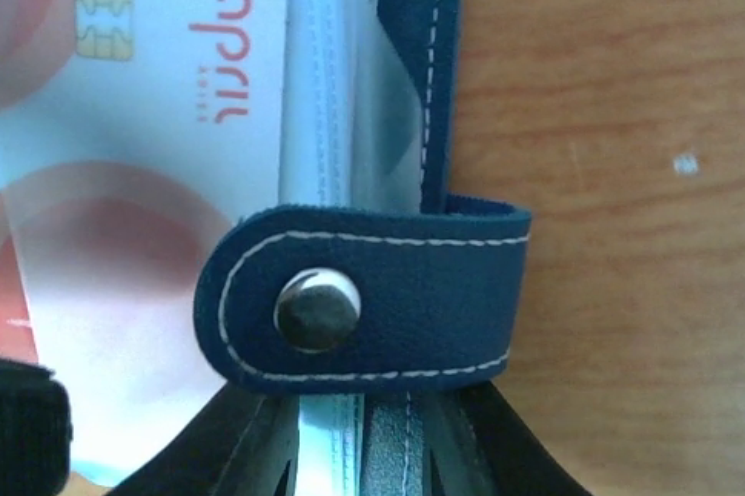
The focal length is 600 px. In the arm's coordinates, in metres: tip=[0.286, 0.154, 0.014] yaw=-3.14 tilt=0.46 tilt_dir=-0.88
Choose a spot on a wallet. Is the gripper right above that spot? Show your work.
Wallet: at (432, 258)
Going straight down, the gripper lands at: (368, 367)
Gap right in the picture: about 0.014 m
Gap up in the picture: about 0.025 m
Picture right, in the arm's axes = (cos(yaw), sin(yaw)) = (cos(-3.14), sin(-3.14)) = (-1.000, -0.002)
Picture up, in the arm's axes = (-sin(yaw), cos(yaw)) = (0.002, -1.000)
Move = gap right * picture right + gap up * picture up = 0.014 * (-1.000, -0.002) + 0.025 * (0.002, -1.000) = (-0.014, -0.025) m
New position = tip + move = (0.286, 0.154) + (-0.014, -0.025) = (0.272, 0.129) m
Length of the move = sqrt((-0.014)^2 + (-0.025)^2) = 0.029 m
Lined up (within 0.02 m)? 0.029 >= 0.02, so no
